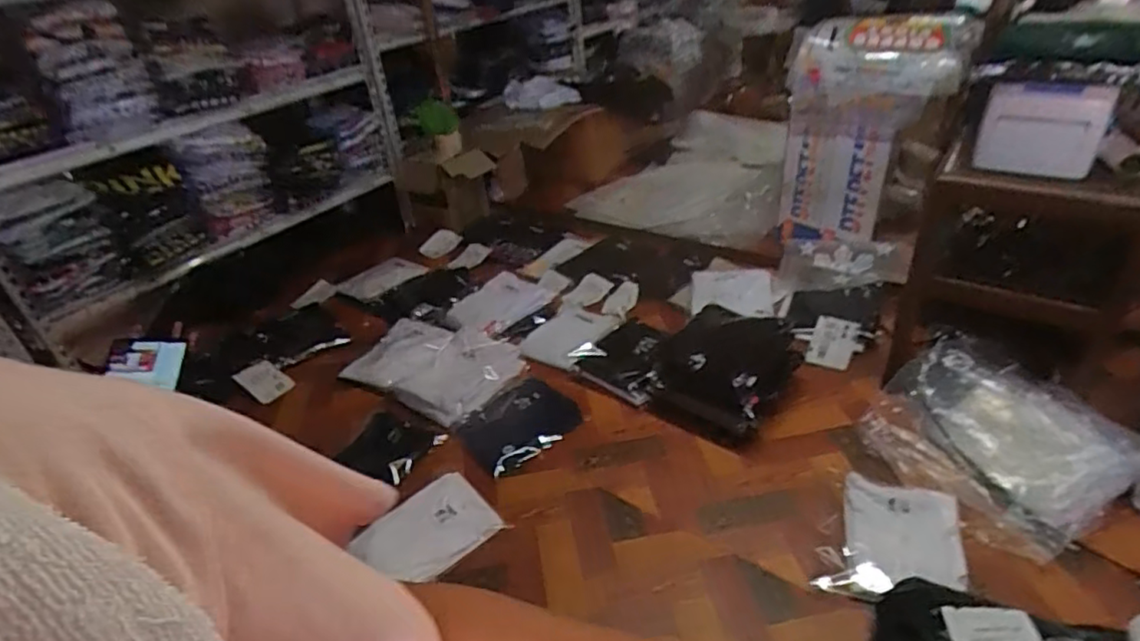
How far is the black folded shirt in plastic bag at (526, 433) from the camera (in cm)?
151.3
